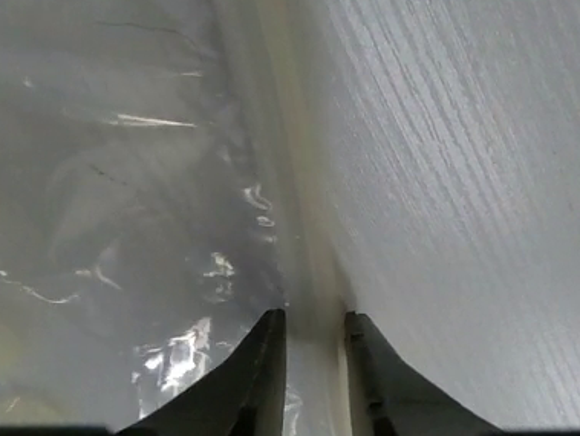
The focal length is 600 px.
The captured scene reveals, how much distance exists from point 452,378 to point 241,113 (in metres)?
0.090

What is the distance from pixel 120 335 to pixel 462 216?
0.293 feet

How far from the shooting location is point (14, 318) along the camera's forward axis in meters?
0.148

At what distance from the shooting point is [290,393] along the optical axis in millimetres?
159

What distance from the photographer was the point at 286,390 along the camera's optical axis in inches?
6.24

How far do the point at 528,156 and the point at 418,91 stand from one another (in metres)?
0.031

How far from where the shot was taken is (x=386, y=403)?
88mm

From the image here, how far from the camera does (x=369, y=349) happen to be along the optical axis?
117 millimetres

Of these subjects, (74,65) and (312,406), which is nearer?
(74,65)

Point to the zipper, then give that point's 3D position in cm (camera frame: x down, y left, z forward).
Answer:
(296,155), at (-1.4, -0.2, 13.3)

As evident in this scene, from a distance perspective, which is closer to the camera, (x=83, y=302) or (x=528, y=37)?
(x=528, y=37)

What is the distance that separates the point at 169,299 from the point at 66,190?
3.4 centimetres

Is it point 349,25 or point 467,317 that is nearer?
point 349,25

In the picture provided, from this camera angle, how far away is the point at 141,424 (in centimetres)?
8.1

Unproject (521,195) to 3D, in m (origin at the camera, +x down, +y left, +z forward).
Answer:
(-0.005, -0.054, 0.138)

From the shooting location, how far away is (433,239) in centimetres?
14.2

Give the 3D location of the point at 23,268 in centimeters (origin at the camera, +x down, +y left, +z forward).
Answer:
(1.2, 6.2, 14.3)

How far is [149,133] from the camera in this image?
0.131m

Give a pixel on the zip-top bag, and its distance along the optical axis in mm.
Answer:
(66,155), 132 mm
